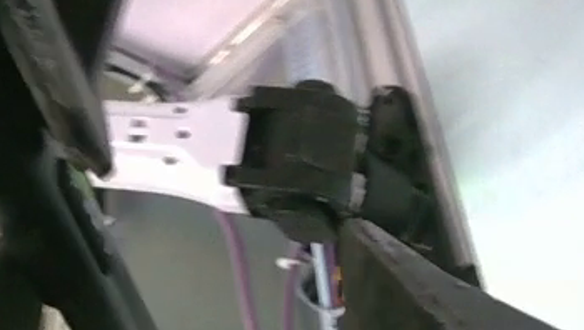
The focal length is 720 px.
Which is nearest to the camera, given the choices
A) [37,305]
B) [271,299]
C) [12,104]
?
[12,104]

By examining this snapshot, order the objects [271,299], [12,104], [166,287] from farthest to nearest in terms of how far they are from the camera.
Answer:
[166,287] > [271,299] > [12,104]

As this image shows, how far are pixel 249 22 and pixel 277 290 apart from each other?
1.043 ft

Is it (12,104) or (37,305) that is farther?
(37,305)

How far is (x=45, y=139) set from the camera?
0.331 ft

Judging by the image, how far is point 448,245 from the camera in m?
0.492

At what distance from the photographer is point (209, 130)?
0.438 meters

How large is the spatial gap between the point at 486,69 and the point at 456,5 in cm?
7.0

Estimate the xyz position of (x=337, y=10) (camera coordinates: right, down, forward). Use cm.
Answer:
(4.0, -14.2, 67.0)

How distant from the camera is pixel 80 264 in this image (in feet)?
0.366

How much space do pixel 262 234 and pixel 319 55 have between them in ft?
0.562

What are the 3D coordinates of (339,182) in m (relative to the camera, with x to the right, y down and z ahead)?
(0.026, 0.010, 0.424)

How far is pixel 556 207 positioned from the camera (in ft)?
1.468

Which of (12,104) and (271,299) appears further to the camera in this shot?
(271,299)

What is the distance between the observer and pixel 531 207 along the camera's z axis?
460 mm

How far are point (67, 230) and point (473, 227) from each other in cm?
40.7

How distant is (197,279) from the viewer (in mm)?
689

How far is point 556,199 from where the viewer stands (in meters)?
0.449

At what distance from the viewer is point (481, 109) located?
1.683 feet

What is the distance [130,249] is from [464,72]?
44.1cm

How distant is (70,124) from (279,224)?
1.133ft

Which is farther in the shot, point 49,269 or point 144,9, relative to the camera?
point 144,9

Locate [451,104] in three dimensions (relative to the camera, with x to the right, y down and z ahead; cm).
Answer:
(11.2, -4.4, 53.4)
